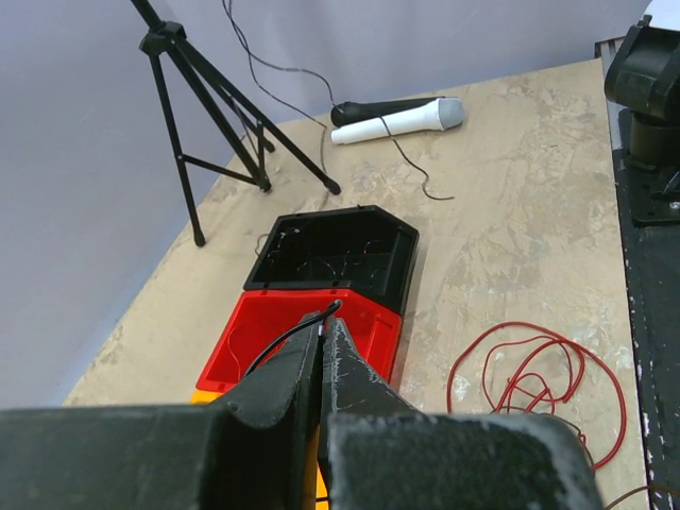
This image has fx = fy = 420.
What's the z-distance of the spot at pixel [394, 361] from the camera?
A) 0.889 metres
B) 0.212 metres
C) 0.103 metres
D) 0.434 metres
D
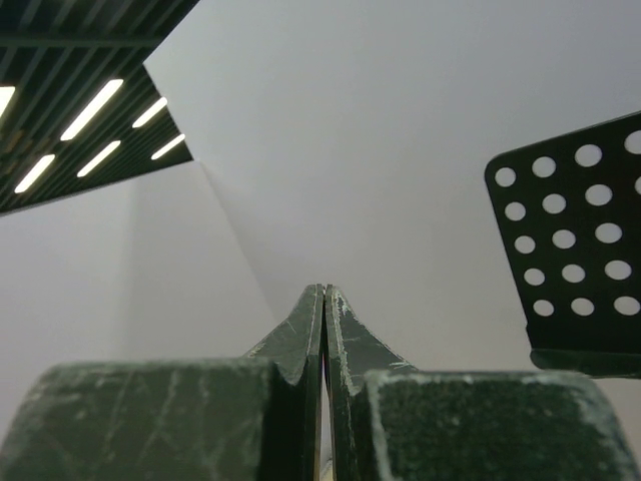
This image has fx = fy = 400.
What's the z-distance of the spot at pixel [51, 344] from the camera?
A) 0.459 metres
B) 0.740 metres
B
